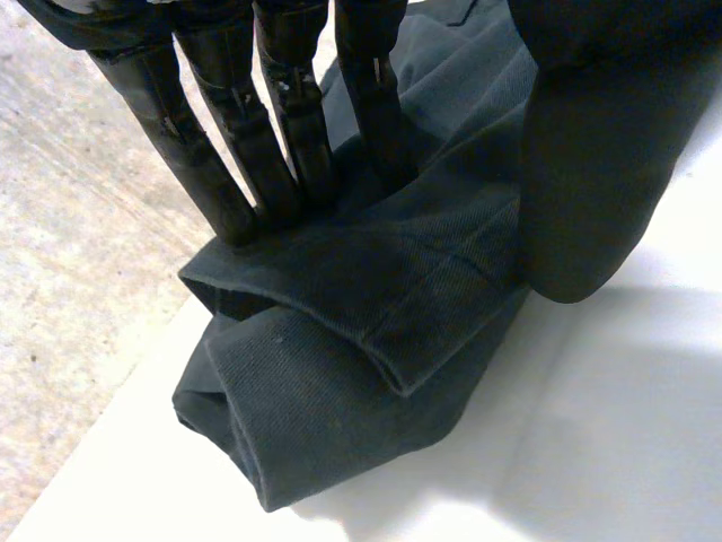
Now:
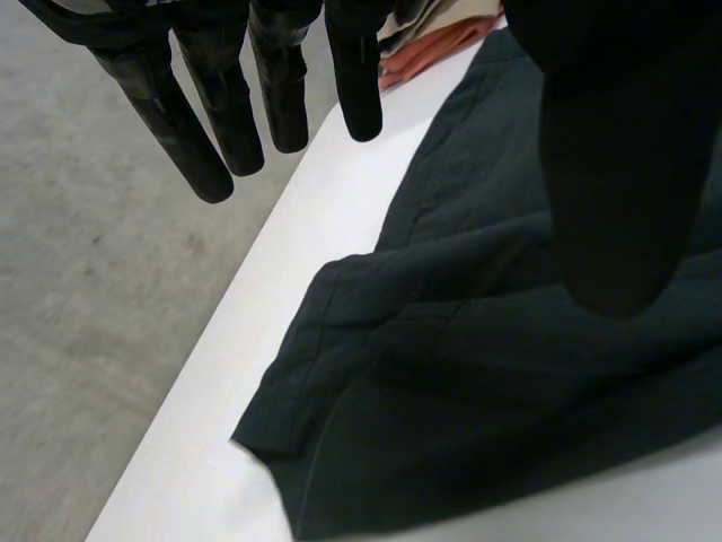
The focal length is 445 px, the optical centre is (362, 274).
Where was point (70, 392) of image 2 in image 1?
[145, 234]
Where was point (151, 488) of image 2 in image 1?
[196, 320]
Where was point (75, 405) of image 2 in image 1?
[147, 246]
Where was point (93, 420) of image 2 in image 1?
[161, 261]
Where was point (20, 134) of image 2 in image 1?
out of view
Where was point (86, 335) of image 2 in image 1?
[160, 189]
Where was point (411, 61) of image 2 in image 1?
out of view
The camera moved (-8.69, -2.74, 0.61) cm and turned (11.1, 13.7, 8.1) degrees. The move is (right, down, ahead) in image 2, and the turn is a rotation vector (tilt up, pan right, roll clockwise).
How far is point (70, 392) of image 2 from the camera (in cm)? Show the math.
In image 1: (145, 234)
Lens distortion: small
Corrected for the turn = (145, 234) rotated by (-11.1, -13.7, -8.1) degrees = (-8, 366)
Shift in x = -8 - 70 = -78 px
Pixels from centre = -8 - 362 = -370 px
Depth = (focal length * move right - pixels from centre * move ahead) / shift = (445 * (-8.69) - (-370) * 0.61) / (-78) = (-3867.05 - (-225.7)) / (-78) = -3641.35 / (-78) = 46.7 cm
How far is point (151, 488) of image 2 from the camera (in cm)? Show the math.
In image 1: (196, 320)
Lens distortion: small
Corrected for the turn = (196, 320) rotated by (-11.1, -13.7, -8.1) degrees = (65, 459)
Shift in x = 65 - 151 = -86 px
Pixels from centre = 65 - 362 = -297 px
Depth = (focal length * move right - pixels from centre * move ahead) / shift = (445 * (-8.69) - (-297) * 0.61) / (-86) = (-3867.05 - (-181.17)) / (-86) = -3685.88 / (-86) = 42.9 cm
